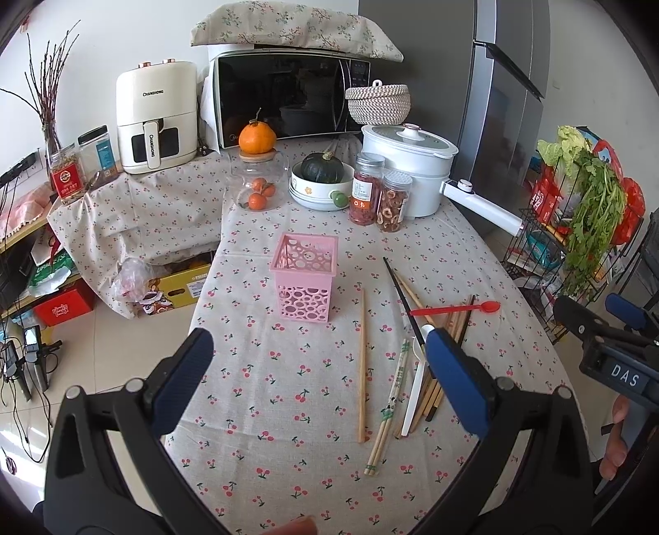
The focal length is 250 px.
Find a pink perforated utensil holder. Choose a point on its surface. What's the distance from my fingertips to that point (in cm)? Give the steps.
Where the fingertips would meet: pixel (317, 325), depth ≈ 13.1 cm
Pink perforated utensil holder: pixel (312, 292), depth ≈ 30.9 cm
Forward = object depth - fingertip depth = 30.9 - 13.1 = 17.8 cm
Right of the fingertips ≈ -0.7 cm
Down from the fingertips ≈ 0.6 cm
Straight-line distance = √(forward² + right² + down²) = √(17.8² + (-0.7)² + 0.6²) = 17.8 cm
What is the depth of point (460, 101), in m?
0.558
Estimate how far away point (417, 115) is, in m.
0.714
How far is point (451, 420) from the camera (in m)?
0.229
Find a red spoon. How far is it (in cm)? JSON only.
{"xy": [488, 307], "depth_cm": 36.1}
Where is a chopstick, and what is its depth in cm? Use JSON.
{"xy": [362, 333], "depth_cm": 33.2}
